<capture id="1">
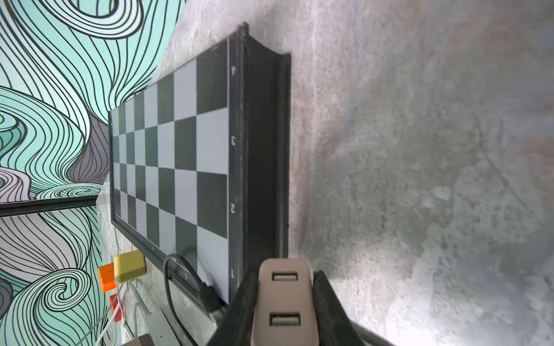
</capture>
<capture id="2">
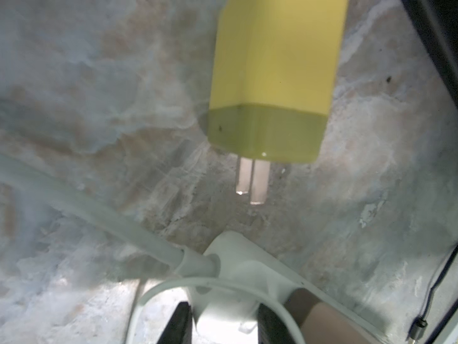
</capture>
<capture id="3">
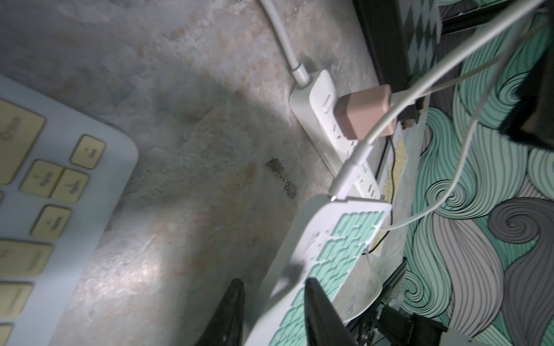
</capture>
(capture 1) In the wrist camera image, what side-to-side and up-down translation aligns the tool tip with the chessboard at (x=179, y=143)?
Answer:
Left by 8.9 cm, then up by 3.4 cm.
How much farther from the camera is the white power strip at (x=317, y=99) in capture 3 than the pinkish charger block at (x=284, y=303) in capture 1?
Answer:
10.1 cm.
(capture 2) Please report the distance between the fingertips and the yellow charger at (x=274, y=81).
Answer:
8.8 cm.
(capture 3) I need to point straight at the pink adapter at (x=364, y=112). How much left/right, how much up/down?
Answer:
Right by 8.3 cm, then up by 5.6 cm.
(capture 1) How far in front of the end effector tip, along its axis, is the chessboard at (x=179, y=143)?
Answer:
9.4 cm.
